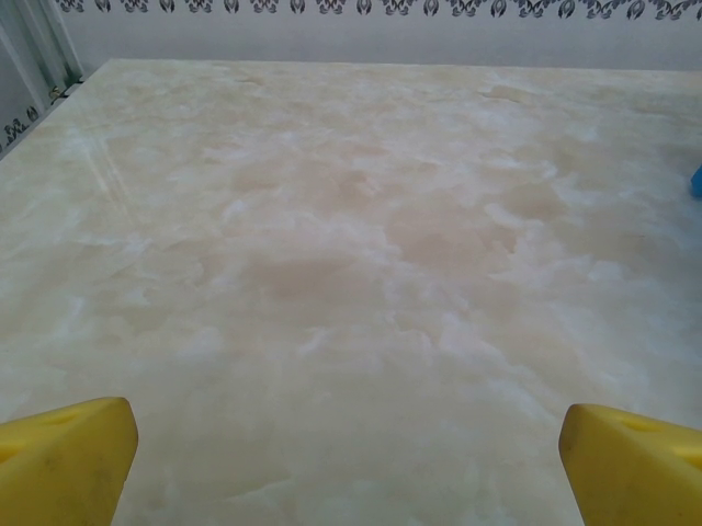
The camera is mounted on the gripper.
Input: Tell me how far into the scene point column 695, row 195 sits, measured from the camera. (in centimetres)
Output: about 26.3 cm
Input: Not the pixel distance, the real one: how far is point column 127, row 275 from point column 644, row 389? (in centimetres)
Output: about 24.3 cm
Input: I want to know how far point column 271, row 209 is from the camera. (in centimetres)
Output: about 25.5 cm
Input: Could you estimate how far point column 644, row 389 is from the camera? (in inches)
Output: about 6.9 in
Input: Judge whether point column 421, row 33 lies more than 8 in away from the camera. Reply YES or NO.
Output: YES
